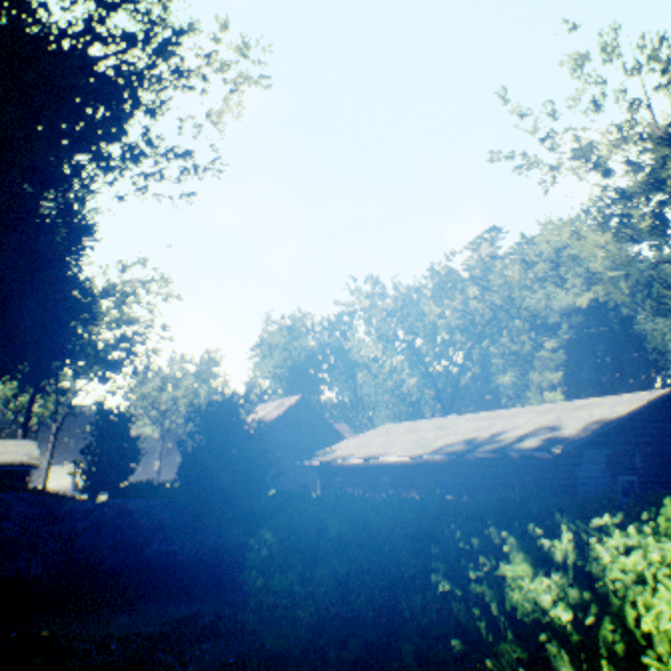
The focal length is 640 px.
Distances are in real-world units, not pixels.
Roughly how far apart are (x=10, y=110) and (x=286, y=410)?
1668 inches

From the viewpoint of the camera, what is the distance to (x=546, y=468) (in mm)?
24069

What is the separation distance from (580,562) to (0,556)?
15.2 m

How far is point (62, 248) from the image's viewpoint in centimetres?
4131

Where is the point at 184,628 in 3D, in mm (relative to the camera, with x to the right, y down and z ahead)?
(-2983, 5702, 13986)

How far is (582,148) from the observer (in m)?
35.1

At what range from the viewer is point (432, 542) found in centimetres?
886

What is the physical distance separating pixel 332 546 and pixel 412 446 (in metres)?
23.1

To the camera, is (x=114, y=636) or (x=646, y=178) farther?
(x=646, y=178)

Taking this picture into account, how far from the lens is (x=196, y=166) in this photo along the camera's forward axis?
2768 centimetres

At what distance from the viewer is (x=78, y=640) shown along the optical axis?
13209 millimetres

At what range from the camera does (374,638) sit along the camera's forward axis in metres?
9.29

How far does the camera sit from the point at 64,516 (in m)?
18.3

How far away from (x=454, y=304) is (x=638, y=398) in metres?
30.4

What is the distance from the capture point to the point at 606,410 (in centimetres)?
2519

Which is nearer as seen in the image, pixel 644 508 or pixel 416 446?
pixel 644 508

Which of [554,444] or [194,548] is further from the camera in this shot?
[554,444]

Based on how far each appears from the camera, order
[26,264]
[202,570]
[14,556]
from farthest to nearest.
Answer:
1. [26,264]
2. [202,570]
3. [14,556]

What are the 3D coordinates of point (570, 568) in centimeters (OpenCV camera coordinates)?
(226, 218, 644)

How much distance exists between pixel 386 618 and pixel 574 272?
7425cm

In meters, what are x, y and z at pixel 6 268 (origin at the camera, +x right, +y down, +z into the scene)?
(-17.93, -3.91, 35.68)

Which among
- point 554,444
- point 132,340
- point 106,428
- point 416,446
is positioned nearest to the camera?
point 554,444

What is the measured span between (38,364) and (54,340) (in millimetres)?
4406
